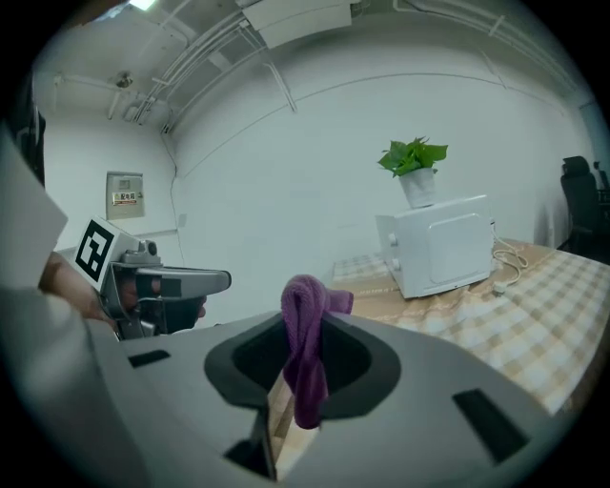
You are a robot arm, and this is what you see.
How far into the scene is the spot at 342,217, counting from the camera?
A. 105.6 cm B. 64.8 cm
A
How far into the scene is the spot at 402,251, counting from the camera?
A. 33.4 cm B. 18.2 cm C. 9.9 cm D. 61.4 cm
A
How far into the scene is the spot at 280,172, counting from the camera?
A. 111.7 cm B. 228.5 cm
A
